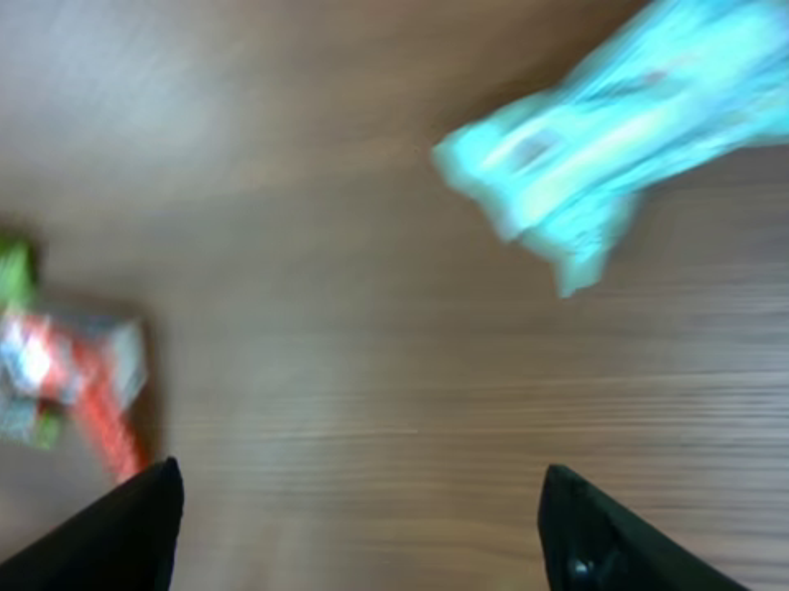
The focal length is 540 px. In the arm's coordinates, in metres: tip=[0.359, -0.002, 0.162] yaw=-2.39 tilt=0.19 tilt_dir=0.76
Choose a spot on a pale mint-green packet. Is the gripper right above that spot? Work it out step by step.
Pale mint-green packet: pixel (724, 74)
Spot straight below the gripper: (433, 217)
Offset right in the picture: about 0.093 m
Offset up in the picture: about 0.065 m
Picture right, in the arm's axes = (cos(yaw), sin(yaw)) = (cos(-2.39), sin(-2.39)) = (-0.731, -0.683)
Picture up, in the arm's axes = (-sin(yaw), cos(yaw)) = (0.683, -0.731)
Move = offset right * picture right + offset up * picture up = 0.093 * (-0.731, -0.683) + 0.065 * (0.683, -0.731) = (-0.024, -0.111) m
Target = tip + move = (0.359, -0.002) + (-0.024, -0.111) = (0.335, -0.113) m
Length of the move = sqrt((-0.024)^2 + (-0.111)^2) = 0.114 m
Lined up (within 0.02 m)? 0.114 >= 0.02, so no
